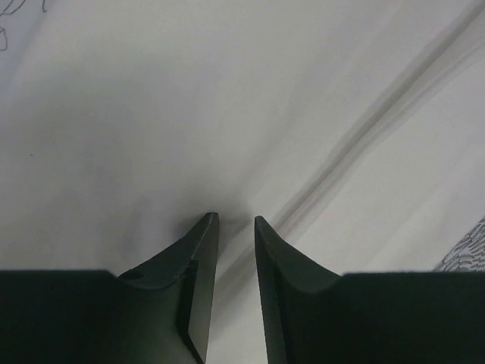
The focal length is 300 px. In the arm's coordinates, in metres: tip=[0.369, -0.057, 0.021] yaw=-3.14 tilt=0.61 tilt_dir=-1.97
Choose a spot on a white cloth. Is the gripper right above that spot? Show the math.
White cloth: pixel (323, 117)
Spot straight below the gripper: (230, 215)
Offset right in the image ≈ 0.048 m
Offset up in the image ≈ 0.049 m
Image right, in the arm's axes = (cos(yaw), sin(yaw)) = (cos(-3.14), sin(-3.14)) = (-1.000, -0.002)
Image up, in the arm's axes = (-sin(yaw), cos(yaw)) = (0.002, -1.000)
Move = offset right × image right + offset up × image up = 0.048 × (-1.000, -0.002) + 0.049 × (0.002, -1.000) = (-0.048, -0.049) m
New position = tip + move = (0.369, -0.057) + (-0.048, -0.049) = (0.321, -0.106) m
Distance to move = √((-0.048)² + (-0.049)²) = 0.069 m
Lined up (within 0.02 m)? 0.069 ≥ 0.02, so no
